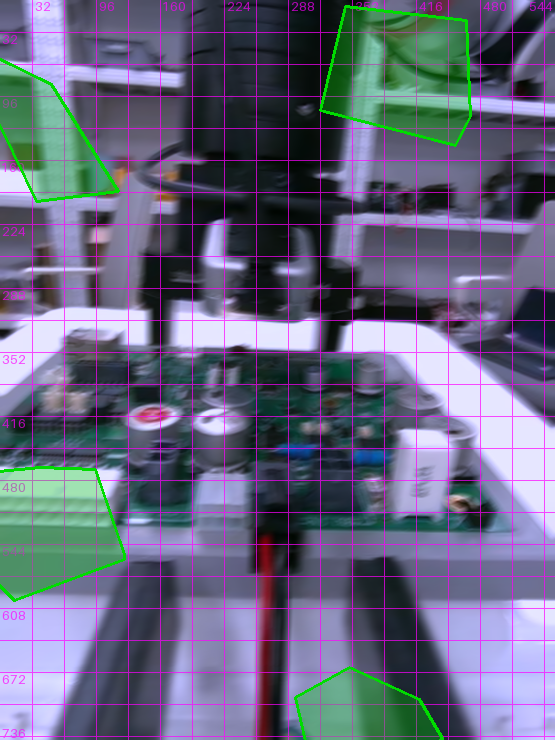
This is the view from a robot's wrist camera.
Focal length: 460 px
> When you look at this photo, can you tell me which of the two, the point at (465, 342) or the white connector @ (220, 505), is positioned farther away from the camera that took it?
It would be the point at (465, 342).
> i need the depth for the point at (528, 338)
Roughly 154.9 cm from the viewpoint.
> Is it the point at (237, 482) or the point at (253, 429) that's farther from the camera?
Probably the point at (253, 429).
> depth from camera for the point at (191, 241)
Close to 21.8 cm.
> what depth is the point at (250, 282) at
Roughly 14.1 cm.
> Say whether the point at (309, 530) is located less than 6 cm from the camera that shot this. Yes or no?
no
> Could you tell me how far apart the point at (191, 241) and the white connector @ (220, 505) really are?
Close to 14.0 cm.
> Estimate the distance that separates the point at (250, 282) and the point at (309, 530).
Estimated: 7.5 cm.
